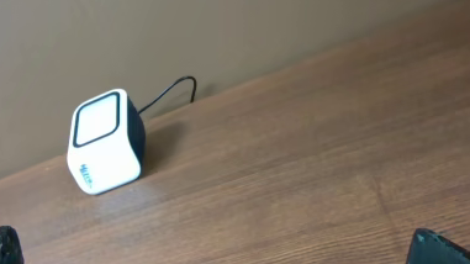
How far must the arm move sideways so the gripper is aligned with the white barcode scanner at (107, 126)?
a: 0.142 m to the left b: 0.142 m to the right
Answer: a
Tell me the distance from the camera to the white barcode scanner at (107, 126).
a: 0.522 m b: 0.741 m
Answer: a
